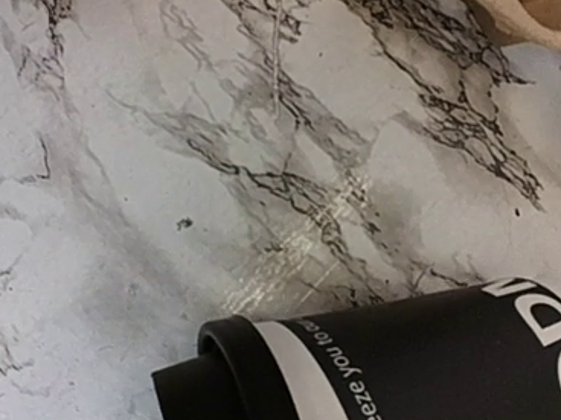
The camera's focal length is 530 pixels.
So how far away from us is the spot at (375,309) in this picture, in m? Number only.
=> 0.131
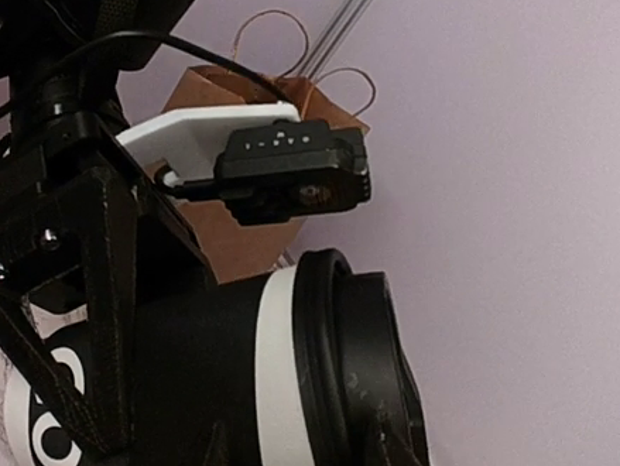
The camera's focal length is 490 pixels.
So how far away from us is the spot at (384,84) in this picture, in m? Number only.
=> 0.811
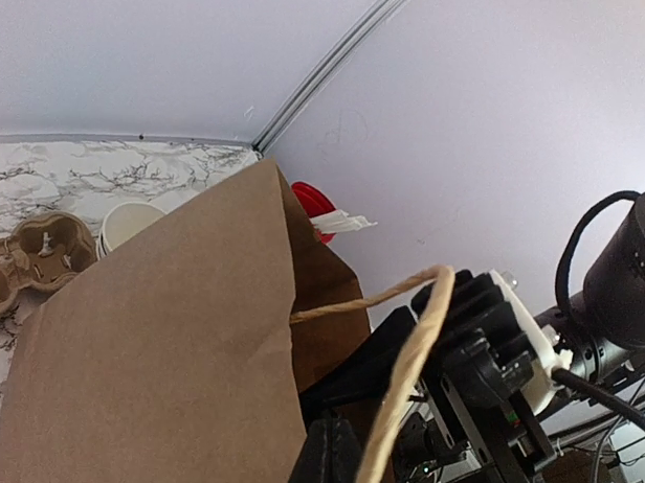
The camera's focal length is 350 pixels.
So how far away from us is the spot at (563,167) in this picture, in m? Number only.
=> 0.542
